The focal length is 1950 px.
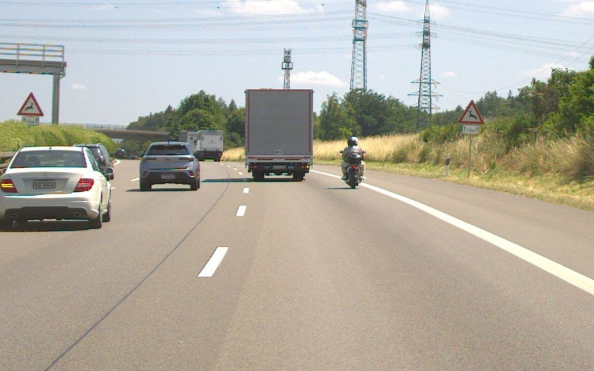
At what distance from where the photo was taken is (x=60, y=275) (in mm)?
21955

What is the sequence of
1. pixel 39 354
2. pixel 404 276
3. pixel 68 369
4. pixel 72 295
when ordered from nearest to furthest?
1. pixel 68 369
2. pixel 39 354
3. pixel 72 295
4. pixel 404 276

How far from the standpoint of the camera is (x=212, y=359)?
13506mm

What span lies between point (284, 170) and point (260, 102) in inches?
146

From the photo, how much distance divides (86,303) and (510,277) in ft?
17.8

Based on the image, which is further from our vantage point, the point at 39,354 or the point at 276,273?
the point at 276,273

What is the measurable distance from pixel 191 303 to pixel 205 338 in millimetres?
3137

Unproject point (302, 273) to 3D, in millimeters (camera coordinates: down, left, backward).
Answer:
(993, -68, -22242)

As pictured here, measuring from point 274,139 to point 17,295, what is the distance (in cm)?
5361

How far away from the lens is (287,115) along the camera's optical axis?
72897mm

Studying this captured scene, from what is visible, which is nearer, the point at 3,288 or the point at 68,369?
the point at 68,369

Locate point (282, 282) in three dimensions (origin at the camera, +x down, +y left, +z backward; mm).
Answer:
(1027, 153, -20778)

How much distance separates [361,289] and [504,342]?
5.04 metres

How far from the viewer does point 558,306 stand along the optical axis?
17995 mm

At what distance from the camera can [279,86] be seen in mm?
72977

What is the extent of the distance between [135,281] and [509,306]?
15.8ft

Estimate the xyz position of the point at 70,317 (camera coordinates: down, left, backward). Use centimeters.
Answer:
(113, 195, -1689)

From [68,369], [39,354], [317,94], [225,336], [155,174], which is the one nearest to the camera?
[68,369]

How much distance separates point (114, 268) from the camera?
23175 mm

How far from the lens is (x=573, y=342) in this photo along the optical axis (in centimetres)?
1469

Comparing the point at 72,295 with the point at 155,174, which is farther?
the point at 155,174

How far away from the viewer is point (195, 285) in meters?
20.0

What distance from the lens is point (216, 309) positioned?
17.5 meters
